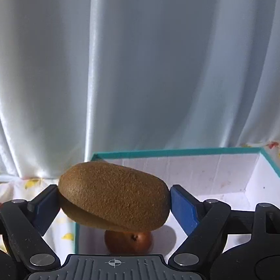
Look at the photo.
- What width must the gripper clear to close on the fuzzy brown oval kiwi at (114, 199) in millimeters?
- ~39 mm.
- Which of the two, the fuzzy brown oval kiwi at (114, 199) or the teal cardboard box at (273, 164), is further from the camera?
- The teal cardboard box.
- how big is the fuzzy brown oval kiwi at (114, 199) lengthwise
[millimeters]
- ~65 mm.
